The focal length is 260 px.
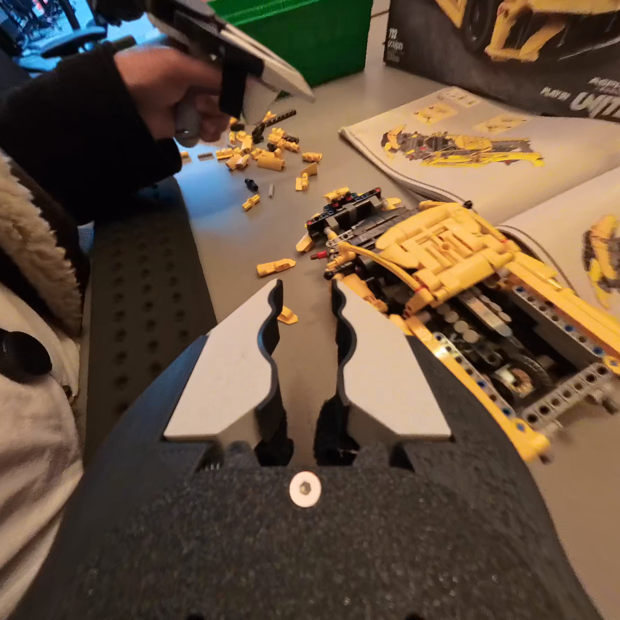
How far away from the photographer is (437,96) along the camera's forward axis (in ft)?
1.26

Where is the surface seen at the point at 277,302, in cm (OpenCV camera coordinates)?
(-1.6, -0.4, 12.8)

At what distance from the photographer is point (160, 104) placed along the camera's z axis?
255 millimetres

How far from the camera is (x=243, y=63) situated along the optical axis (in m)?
0.23

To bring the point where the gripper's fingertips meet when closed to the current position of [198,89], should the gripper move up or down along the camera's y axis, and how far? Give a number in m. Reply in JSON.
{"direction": "up", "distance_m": 0.204}

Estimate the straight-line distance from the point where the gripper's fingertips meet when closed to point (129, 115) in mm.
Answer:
255

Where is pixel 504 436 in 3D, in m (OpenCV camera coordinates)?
(0.047, 0.030, 0.062)

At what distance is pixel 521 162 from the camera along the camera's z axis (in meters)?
0.25

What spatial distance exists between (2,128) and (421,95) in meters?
0.50

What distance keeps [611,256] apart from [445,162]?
0.18 metres

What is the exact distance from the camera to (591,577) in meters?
0.13

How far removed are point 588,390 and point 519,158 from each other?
23.8 centimetres

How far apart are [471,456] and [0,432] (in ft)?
0.69

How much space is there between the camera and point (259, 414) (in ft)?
0.23

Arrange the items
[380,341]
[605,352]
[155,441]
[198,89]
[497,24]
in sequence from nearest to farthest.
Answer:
[155,441]
[380,341]
[605,352]
[198,89]
[497,24]

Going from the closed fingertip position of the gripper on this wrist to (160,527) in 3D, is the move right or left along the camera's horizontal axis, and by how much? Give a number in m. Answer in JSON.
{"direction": "left", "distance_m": 0.025}

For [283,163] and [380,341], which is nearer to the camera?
[380,341]

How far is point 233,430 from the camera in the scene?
6.5 centimetres

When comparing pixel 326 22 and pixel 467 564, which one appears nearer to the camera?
pixel 467 564

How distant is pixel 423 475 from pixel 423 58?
57.9 centimetres

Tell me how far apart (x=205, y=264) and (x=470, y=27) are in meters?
0.46

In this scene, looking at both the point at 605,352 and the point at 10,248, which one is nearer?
the point at 605,352

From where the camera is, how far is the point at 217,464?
6.5 centimetres

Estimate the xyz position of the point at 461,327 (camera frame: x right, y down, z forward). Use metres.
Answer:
(0.095, 0.011, 0.163)

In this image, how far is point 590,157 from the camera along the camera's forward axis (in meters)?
0.24

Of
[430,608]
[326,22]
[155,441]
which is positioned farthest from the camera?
[326,22]

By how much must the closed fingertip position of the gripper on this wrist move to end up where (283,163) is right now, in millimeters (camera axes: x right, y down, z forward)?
(-35, -179, 194)
